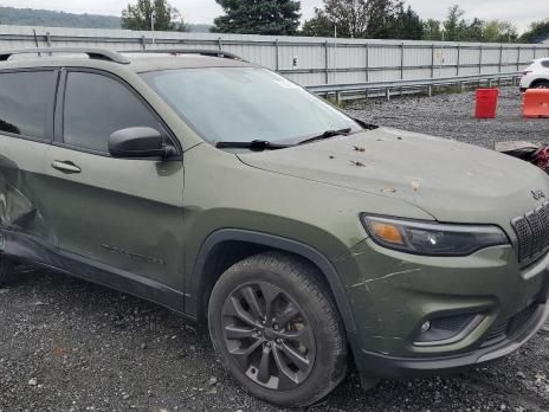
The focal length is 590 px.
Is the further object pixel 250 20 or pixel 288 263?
pixel 250 20

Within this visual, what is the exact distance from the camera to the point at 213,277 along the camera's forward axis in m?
3.20

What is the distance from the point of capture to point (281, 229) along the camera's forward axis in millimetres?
2785

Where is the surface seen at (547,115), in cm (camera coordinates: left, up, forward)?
(-689, 228, 1551)

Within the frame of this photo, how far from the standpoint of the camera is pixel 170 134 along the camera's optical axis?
3.26 metres

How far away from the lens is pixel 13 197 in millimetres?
4037

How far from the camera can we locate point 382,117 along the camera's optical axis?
695 inches

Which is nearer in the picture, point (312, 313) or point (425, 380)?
point (312, 313)

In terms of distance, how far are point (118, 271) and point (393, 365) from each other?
1.72m

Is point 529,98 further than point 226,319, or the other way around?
point 529,98

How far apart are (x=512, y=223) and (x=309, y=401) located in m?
1.29

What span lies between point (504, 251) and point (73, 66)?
9.23 feet

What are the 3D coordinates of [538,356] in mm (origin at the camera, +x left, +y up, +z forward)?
(-1572, -901, 3569)

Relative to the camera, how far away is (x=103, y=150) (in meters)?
3.54

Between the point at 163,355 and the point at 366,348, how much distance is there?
148cm

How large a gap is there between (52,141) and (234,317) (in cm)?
175

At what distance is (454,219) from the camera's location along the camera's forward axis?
2.59m

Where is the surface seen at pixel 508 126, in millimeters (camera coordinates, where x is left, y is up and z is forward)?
(-5934, 2018, 15521)

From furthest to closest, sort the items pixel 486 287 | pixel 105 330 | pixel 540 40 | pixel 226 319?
1. pixel 540 40
2. pixel 105 330
3. pixel 226 319
4. pixel 486 287

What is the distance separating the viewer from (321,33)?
58234mm

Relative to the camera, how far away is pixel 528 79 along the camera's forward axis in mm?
22809

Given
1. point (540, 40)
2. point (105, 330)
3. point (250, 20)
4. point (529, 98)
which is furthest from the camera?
point (540, 40)

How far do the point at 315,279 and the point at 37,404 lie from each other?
1.66 m
